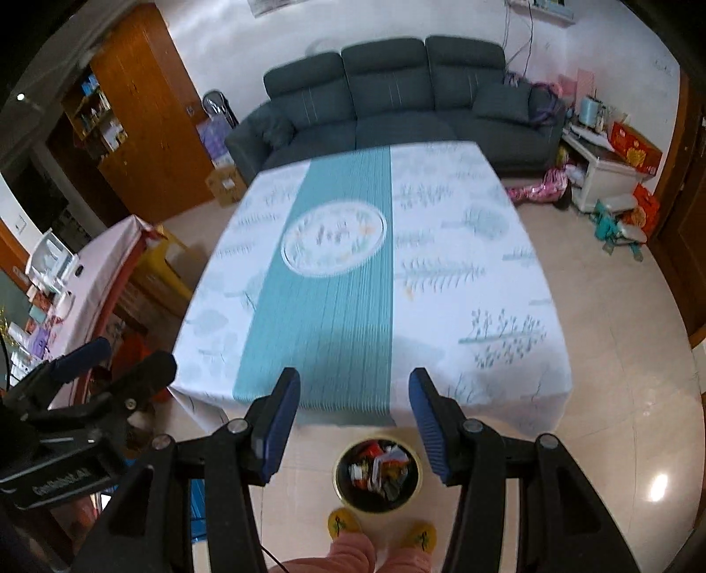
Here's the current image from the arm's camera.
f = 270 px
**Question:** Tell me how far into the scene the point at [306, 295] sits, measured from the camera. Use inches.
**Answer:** Roughly 17.1 in.

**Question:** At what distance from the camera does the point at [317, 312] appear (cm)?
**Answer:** Estimated at 40.9 cm.

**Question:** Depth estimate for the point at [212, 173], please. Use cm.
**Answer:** Its depth is about 183.2 cm.

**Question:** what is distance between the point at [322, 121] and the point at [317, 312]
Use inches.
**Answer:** They're about 70.4 in apart.

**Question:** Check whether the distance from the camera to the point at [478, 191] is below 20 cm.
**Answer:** No.

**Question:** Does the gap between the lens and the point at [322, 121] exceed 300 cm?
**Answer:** No.

